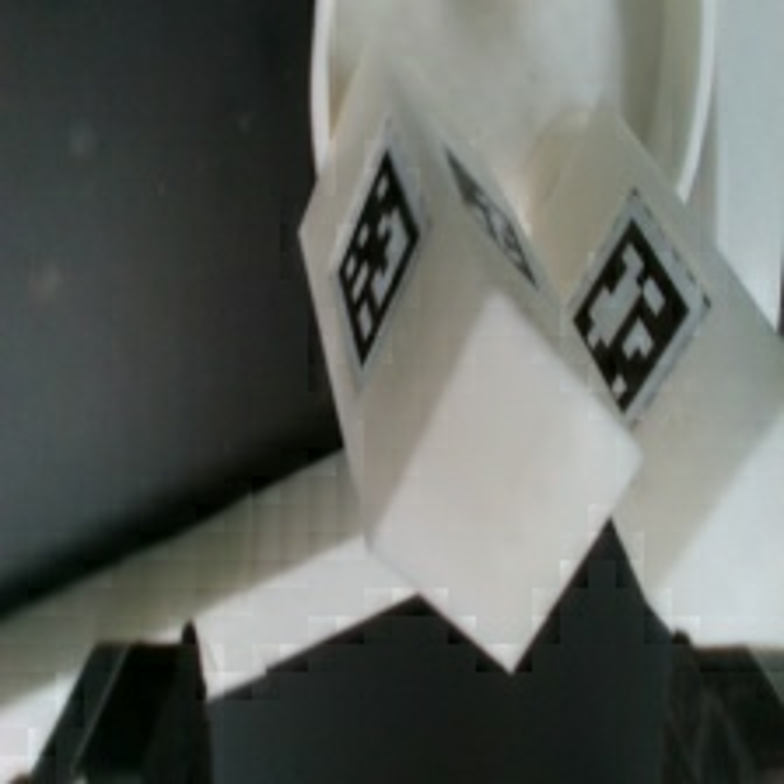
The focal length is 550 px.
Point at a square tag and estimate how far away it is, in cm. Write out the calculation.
Position in the image: (638, 309)
Edges: (586, 280), (686, 338)
Size in pixels = √((686 - 586)² + (338 - 280)²) = 116 px
Real size ≈ 2.5 cm
Distance = focal length × real size / size in pixels = 550 × 2.5 / 116 = 11.9 cm
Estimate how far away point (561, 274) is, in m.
0.138
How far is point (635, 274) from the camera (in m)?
0.122
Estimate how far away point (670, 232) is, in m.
0.117
